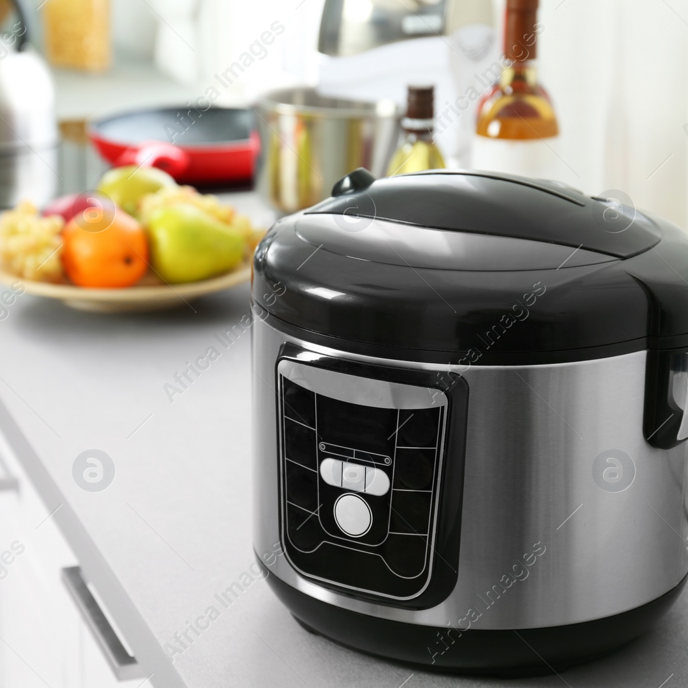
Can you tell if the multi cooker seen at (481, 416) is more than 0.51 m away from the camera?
Yes.

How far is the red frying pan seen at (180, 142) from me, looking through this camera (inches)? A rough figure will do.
88

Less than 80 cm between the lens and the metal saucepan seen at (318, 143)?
No.

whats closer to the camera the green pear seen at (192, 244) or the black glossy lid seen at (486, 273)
black glossy lid

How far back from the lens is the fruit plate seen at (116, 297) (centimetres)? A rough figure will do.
161

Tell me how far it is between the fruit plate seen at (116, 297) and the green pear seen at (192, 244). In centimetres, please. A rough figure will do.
10

